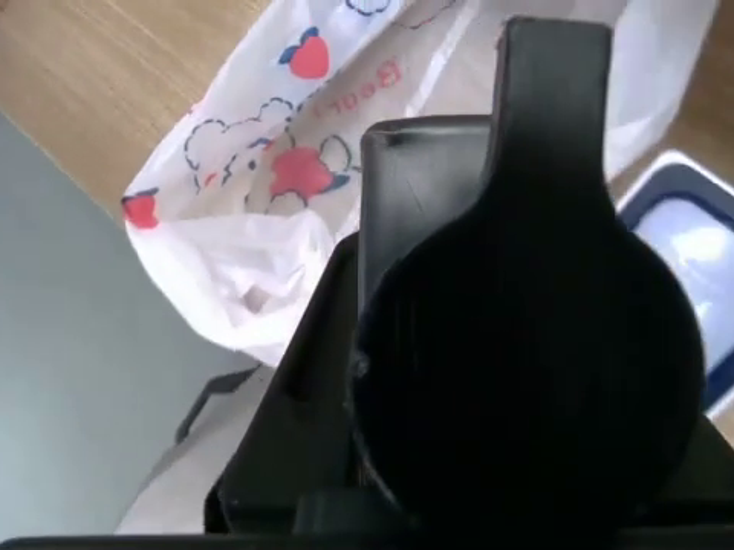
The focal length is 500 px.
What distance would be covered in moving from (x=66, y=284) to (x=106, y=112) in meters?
1.091

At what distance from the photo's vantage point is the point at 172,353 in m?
1.207

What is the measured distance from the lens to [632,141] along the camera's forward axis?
232 millimetres

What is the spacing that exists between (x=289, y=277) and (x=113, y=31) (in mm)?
282

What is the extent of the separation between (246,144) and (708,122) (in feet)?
0.880

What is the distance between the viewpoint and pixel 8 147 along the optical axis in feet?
4.793

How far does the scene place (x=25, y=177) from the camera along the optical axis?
1.430m

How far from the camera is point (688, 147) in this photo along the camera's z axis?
0.265m

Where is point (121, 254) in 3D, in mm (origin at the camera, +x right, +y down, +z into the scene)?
(-612, -54, 1300)

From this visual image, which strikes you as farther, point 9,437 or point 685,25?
point 9,437

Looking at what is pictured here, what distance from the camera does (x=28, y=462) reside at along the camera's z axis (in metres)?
1.267

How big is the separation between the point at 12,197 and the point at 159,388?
72.0 cm

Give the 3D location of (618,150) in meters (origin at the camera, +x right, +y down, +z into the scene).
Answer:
(0.124, -0.062, 0.236)

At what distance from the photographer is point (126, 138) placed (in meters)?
0.396

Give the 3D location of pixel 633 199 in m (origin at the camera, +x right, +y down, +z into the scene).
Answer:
(0.120, -0.034, 0.215)

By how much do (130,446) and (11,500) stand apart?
34.6 cm

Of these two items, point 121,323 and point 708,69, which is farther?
point 121,323

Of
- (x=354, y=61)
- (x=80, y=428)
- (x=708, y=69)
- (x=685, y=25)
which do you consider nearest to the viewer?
(x=685, y=25)

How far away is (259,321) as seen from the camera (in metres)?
0.230

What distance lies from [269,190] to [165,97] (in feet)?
0.410

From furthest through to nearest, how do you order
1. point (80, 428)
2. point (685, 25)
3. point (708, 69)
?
point (80, 428), point (708, 69), point (685, 25)

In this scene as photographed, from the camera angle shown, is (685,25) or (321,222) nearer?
(685,25)

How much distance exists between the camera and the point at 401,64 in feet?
1.070
